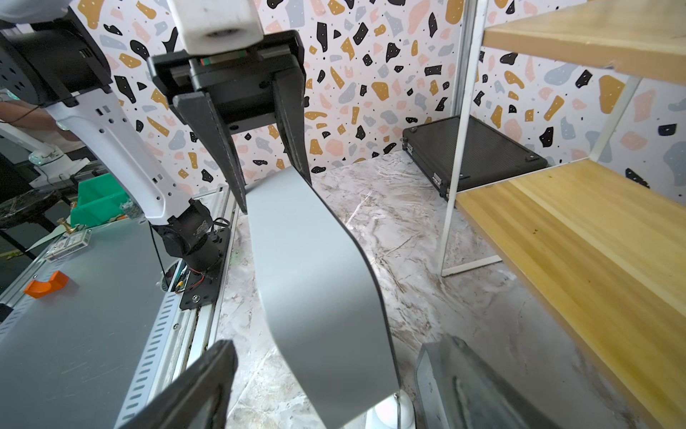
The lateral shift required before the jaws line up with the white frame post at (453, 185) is 14 centimetres to the right.
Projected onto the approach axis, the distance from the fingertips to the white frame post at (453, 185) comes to 23 centimetres.
